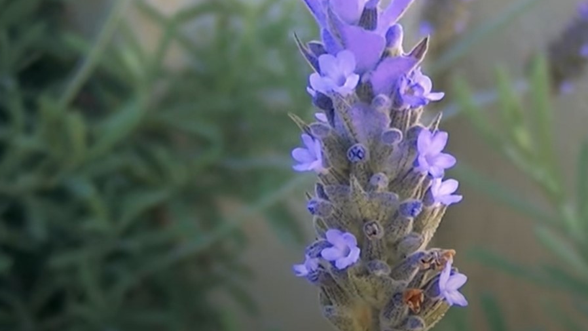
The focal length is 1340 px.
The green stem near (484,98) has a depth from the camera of 34.2 centimeters.
